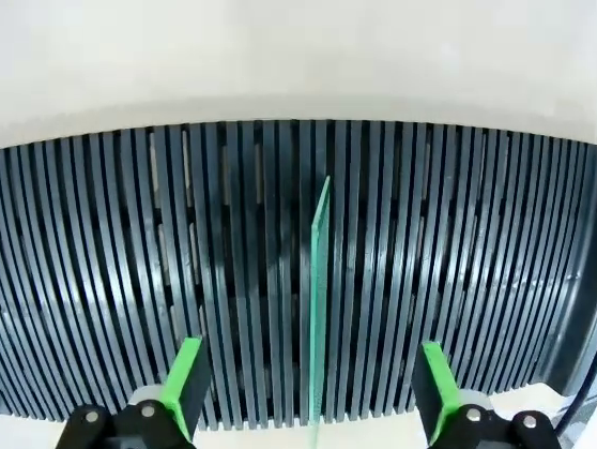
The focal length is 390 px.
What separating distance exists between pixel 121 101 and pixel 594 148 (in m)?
0.272

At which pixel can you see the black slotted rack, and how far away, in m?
(124, 243), 0.173 m

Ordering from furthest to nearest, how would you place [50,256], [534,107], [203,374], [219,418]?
[219,418], [534,107], [50,256], [203,374]

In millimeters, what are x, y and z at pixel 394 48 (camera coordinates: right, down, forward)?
(49, -91, 180)

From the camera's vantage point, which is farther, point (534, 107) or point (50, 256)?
point (534, 107)

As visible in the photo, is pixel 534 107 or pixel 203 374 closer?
pixel 203 374

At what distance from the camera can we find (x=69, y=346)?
18.6cm

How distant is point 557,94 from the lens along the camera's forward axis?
196 millimetres

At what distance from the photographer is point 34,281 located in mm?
172

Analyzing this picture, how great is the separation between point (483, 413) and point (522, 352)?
17.7 centimetres

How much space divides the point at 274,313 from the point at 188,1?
16.4 cm

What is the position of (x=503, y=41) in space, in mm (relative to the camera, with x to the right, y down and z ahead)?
(118, -108, 183)

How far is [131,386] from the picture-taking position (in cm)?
19.9

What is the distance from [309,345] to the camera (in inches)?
7.97

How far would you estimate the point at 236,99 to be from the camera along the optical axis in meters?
0.180

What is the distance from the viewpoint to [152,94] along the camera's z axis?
0.572 feet

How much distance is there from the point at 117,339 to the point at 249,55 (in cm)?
16.4

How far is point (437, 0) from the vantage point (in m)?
0.173
